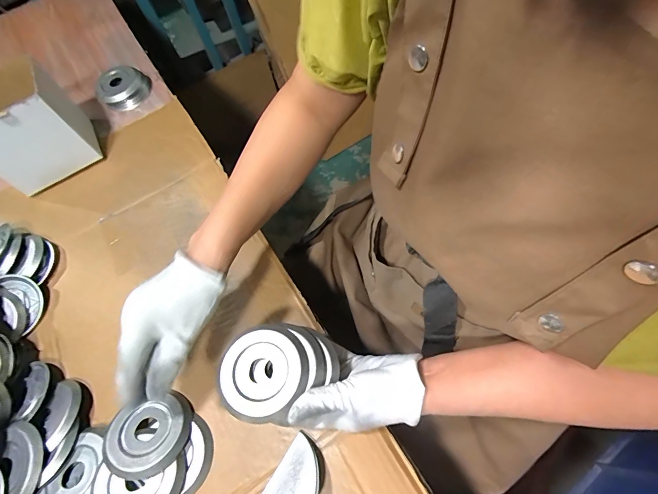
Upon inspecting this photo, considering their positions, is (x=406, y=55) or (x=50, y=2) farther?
(x=50, y=2)

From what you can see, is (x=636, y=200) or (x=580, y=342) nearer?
(x=636, y=200)

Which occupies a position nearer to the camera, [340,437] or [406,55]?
[406,55]

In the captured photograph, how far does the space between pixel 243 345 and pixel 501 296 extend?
22.7 centimetres

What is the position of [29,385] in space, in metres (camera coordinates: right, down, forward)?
(-0.349, 0.162, 0.401)

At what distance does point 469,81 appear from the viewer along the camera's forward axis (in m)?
0.190

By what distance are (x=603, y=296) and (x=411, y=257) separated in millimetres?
200

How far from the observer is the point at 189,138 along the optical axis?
0.567m

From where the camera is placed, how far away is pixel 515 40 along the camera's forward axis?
164mm

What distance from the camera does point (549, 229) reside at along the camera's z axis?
198 mm

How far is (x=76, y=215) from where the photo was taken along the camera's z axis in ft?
1.766

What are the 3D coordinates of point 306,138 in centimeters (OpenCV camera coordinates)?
(-2.4, -11.9, 37.8)

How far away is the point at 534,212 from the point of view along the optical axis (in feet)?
0.649

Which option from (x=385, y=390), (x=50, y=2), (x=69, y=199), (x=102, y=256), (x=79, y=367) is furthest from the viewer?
(x=50, y=2)

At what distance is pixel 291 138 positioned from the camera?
0.369 m

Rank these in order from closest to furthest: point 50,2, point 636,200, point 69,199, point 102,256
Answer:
point 636,200, point 102,256, point 69,199, point 50,2

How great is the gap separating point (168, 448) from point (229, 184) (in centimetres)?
27.2

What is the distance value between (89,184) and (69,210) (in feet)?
0.168

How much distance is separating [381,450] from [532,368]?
0.533ft

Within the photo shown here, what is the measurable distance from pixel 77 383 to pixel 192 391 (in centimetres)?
15.1

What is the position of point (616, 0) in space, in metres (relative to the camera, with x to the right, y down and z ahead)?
(0.112, -0.096, 0.134)

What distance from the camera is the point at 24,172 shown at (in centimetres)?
55.0

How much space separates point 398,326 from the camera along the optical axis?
1.584 feet
